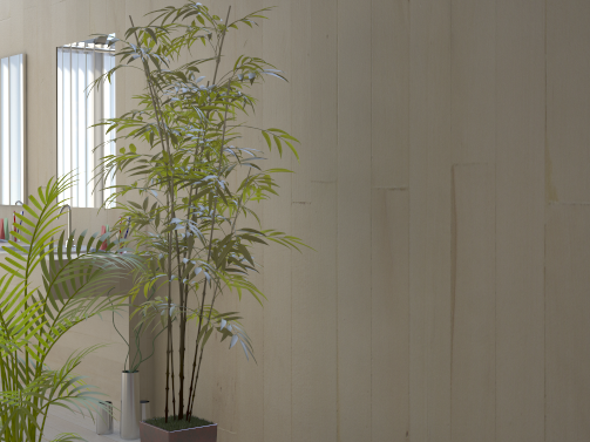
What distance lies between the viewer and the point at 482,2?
3.24m

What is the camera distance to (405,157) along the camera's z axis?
3.52 meters

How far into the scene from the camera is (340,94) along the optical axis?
3758 mm

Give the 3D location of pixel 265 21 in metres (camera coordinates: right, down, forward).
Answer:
(-0.12, -0.79, 4.09)

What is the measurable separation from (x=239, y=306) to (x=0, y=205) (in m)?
2.48

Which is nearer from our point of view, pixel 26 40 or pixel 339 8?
pixel 339 8

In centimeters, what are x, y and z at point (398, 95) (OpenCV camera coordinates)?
(35, -42, 353)

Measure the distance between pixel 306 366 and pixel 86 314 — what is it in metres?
1.19

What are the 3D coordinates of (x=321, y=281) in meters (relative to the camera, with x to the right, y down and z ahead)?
(0.10, 0.23, 3.87)

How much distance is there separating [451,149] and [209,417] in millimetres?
1771

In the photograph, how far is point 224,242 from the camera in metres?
3.40

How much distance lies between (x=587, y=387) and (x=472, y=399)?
43 centimetres

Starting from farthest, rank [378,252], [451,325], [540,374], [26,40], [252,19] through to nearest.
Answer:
1. [26,40]
2. [252,19]
3. [378,252]
4. [451,325]
5. [540,374]

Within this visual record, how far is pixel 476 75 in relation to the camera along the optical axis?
3.26 meters

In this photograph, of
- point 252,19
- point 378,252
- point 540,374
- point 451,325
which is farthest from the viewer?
point 252,19

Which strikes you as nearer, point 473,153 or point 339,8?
point 473,153

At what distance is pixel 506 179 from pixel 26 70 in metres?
3.51

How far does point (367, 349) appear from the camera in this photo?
368cm

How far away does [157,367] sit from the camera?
4.79m

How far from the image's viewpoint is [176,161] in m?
3.57

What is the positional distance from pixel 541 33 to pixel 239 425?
208 cm

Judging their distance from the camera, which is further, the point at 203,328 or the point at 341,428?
the point at 341,428

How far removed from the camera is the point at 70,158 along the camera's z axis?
5436mm
